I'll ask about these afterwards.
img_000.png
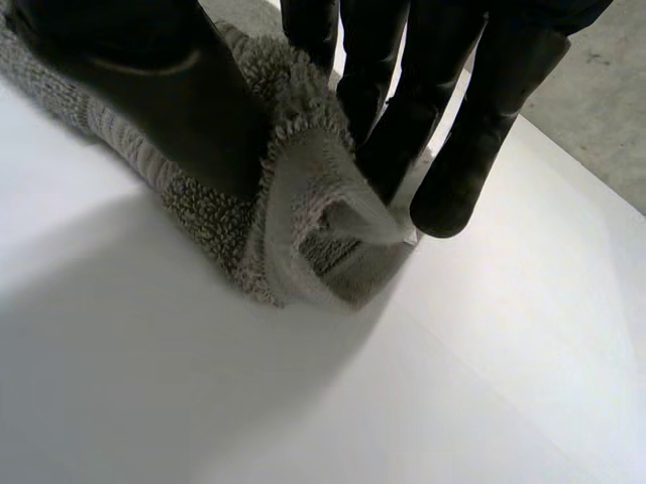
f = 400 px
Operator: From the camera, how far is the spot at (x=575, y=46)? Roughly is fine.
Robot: 0.52 m.
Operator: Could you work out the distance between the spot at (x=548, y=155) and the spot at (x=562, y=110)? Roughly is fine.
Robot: 0.09 m.
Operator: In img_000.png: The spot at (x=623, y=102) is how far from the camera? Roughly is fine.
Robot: 0.53 m.
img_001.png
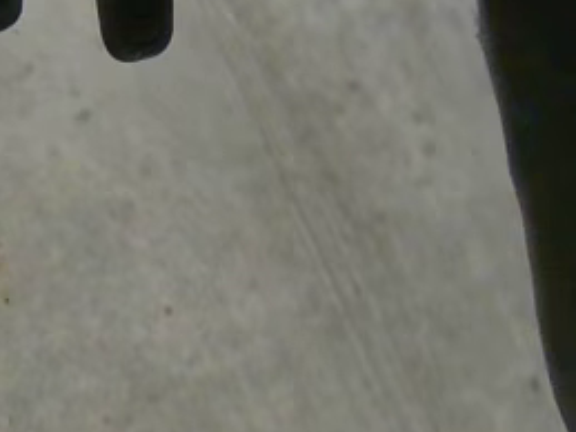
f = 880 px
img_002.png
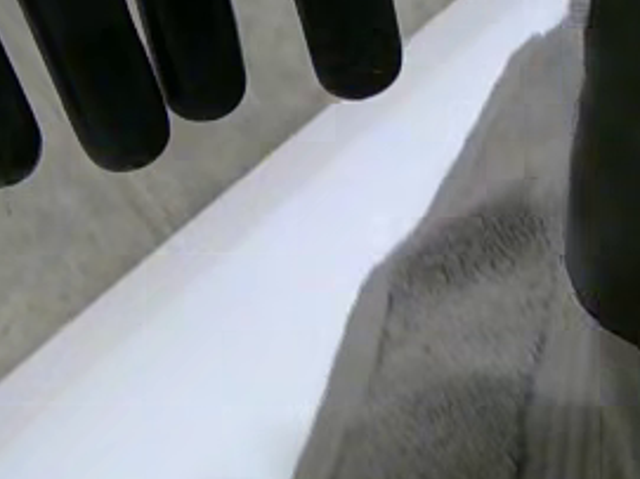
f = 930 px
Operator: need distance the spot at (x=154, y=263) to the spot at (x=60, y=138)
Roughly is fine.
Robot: 0.11 m.
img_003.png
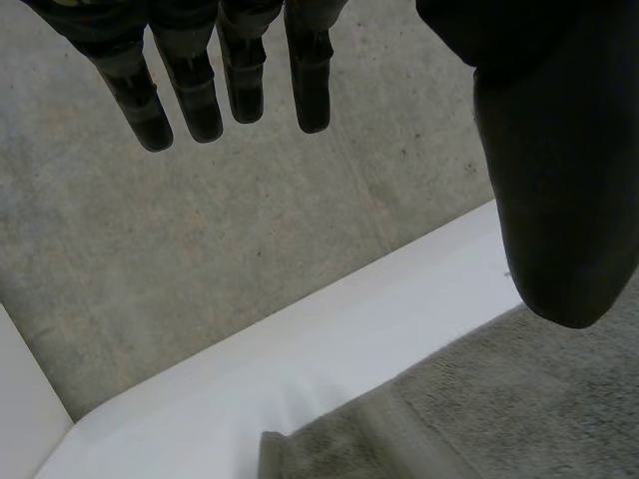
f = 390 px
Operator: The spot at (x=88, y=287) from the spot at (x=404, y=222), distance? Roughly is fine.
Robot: 0.52 m.
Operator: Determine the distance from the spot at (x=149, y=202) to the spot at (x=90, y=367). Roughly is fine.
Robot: 0.27 m.
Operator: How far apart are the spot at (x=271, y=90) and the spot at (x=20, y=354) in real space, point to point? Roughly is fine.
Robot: 0.53 m.
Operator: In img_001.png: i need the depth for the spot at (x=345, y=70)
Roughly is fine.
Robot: 0.74 m.
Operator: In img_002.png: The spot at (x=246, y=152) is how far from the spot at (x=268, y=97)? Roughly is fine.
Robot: 0.05 m.
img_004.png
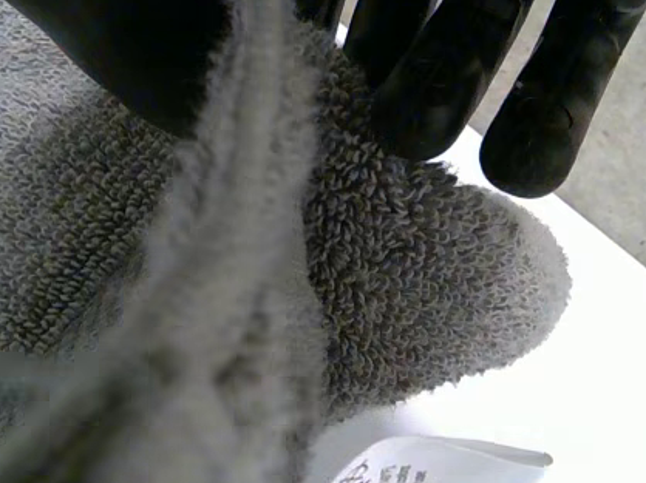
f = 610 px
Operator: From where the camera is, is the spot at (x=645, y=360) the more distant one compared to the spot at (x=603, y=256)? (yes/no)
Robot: No.
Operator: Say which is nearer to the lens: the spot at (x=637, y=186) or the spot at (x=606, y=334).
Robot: The spot at (x=606, y=334).
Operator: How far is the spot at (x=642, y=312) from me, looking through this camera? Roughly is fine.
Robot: 0.58 m.
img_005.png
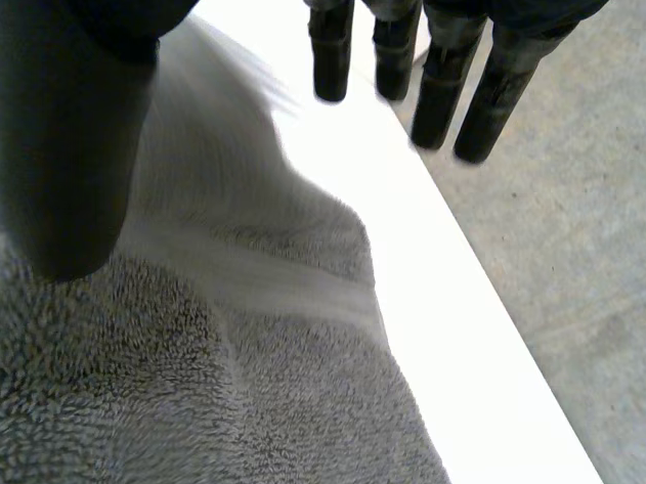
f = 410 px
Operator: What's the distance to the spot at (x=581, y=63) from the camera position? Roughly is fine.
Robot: 0.62 m.
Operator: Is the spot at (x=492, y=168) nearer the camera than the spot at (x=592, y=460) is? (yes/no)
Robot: No.
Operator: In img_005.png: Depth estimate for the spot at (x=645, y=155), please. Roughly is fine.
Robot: 0.54 m.
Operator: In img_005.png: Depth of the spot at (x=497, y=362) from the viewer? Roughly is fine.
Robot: 0.47 m.
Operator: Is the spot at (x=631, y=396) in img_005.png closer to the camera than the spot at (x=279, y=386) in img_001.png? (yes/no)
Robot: Yes.
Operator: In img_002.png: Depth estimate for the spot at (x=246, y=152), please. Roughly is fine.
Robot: 0.69 m.
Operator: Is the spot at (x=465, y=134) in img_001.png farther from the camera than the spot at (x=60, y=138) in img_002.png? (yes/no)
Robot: Yes.
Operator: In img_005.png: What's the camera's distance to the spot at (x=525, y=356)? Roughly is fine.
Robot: 0.56 m.
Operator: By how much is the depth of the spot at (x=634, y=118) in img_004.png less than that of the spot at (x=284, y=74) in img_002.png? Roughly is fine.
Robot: 0.09 m.
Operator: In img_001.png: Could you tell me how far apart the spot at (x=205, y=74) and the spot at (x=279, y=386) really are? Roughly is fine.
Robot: 0.26 m.
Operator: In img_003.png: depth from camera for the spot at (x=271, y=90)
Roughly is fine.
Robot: 0.64 m.
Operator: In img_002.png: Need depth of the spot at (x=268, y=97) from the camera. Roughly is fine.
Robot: 0.70 m.
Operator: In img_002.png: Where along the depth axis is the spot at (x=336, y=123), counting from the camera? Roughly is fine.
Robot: 0.64 m.
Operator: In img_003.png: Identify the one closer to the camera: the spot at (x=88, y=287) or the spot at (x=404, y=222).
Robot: The spot at (x=88, y=287).
